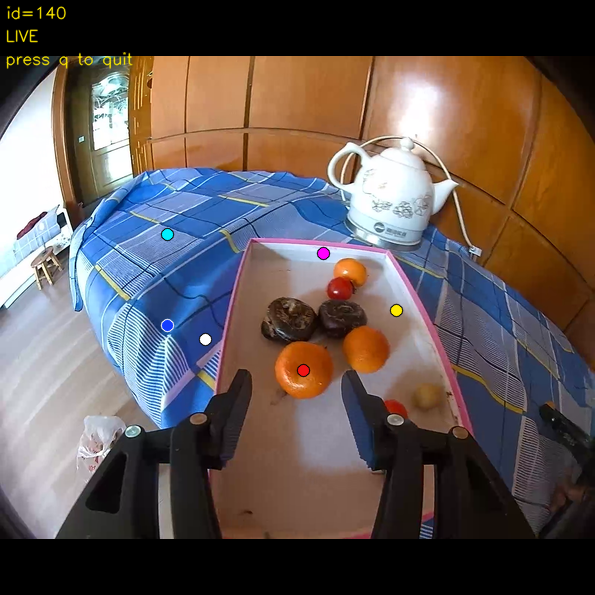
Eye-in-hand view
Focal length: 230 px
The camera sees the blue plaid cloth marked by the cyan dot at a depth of 332 mm.
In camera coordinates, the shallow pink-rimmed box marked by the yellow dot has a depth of 246 mm.
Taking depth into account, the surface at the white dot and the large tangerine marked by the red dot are 96 mm apart.
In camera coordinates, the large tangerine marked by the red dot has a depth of 148 mm.
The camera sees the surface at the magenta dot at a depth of 287 mm.
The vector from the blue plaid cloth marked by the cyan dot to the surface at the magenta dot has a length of 267 mm.
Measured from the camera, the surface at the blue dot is 202 mm away.
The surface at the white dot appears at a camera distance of 190 mm.
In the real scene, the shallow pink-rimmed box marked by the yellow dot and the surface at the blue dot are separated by 249 mm, point to point.
